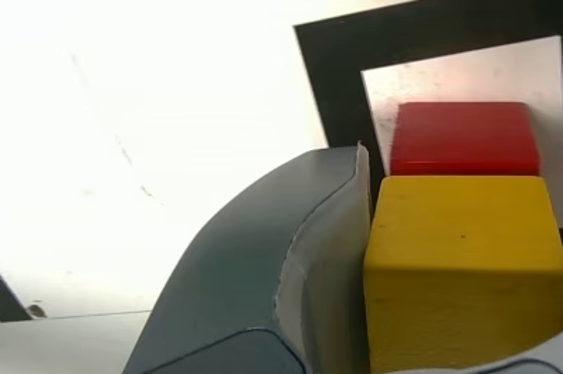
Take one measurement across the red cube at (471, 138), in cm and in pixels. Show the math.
True size ≈ 3.9 cm
Opposite edges: (393, 138), (535, 138)
Size in pixels = 535 - 393 = 142 px
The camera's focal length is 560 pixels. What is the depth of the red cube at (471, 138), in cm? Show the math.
Depth = focal length × true size / size in pixels = 560 × 3.9 / 142 = 15.4 cm
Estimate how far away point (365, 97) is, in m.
0.183
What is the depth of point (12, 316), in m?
0.267
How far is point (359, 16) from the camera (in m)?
0.169
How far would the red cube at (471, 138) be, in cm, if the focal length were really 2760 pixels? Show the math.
Depth = focal length × true size / size in pixels = 2760 × 3.9 / 142 = 75.8 cm
